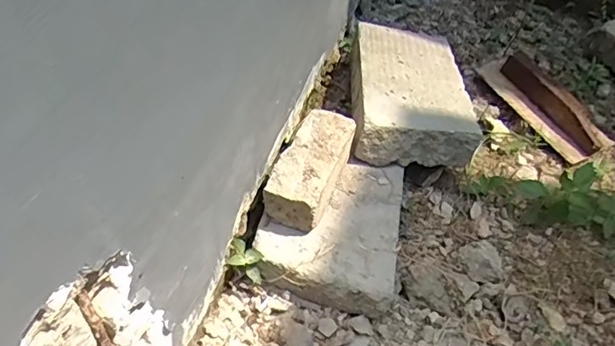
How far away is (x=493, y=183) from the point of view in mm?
903

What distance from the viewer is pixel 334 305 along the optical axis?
0.69m

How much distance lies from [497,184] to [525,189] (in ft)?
0.19

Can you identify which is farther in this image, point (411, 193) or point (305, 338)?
point (411, 193)

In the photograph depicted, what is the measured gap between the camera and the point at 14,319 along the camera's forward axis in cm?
28.9

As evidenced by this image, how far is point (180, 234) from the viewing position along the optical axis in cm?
47.9

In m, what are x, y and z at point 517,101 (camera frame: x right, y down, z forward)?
(0.444, -0.151, 1.056)

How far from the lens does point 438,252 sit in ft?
2.62

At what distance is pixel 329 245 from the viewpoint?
68.8 cm

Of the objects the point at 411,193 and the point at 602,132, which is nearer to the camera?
the point at 411,193

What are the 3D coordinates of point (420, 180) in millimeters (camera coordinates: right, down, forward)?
(203, 13, 897)

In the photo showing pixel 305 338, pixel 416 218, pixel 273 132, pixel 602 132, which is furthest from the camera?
pixel 602 132

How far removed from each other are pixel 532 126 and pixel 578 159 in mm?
114

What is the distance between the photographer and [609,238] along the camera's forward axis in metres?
0.84

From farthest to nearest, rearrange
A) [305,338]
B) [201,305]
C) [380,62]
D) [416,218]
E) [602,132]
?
[602,132], [380,62], [416,218], [305,338], [201,305]

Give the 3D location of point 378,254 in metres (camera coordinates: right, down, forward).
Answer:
(0.099, 0.113, 0.689)

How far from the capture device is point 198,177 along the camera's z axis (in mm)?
485

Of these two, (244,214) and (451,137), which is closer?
(244,214)

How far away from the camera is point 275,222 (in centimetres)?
69.9

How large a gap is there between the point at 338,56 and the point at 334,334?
61.6 centimetres

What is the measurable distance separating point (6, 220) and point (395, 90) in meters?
0.70

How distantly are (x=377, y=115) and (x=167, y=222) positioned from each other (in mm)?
430

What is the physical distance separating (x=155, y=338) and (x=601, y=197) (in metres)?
0.76
